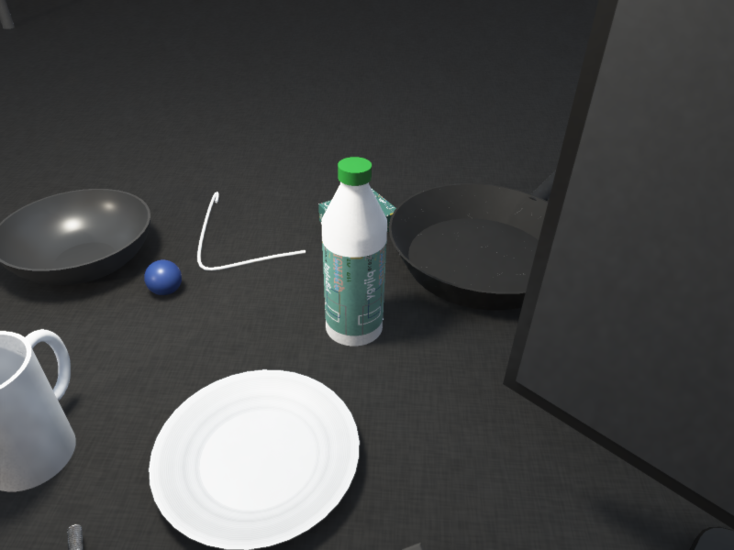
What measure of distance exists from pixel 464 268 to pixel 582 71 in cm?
43.9

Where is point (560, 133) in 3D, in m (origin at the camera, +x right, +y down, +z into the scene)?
(0.353, -0.259, 1.034)

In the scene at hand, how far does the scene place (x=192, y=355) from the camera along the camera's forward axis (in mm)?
585

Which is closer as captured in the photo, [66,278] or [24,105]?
[66,278]

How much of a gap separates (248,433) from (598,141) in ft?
1.241

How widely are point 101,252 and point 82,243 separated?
3.7 cm

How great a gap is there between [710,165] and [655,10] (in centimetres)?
7.2

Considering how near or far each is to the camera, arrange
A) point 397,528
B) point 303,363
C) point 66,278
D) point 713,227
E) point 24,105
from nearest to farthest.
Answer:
point 713,227
point 397,528
point 303,363
point 66,278
point 24,105

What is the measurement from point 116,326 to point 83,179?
14.36 inches

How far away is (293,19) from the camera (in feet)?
5.295

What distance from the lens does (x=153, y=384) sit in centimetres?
55.4

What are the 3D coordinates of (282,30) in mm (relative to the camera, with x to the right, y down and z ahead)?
(-229, -660, 1525)

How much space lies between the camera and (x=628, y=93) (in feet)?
0.864

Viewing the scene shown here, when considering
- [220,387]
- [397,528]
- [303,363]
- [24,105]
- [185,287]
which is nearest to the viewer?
[397,528]

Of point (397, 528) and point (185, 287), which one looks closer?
point (397, 528)

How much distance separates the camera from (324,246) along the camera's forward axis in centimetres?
54.2

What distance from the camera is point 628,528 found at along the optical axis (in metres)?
0.447

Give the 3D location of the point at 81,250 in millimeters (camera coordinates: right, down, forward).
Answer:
(-363, -31, 718)

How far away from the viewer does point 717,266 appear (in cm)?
27.0

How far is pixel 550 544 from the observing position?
0.436m

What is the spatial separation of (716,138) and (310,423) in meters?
0.388

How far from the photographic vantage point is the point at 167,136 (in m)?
0.996

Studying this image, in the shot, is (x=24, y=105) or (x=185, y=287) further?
(x=24, y=105)
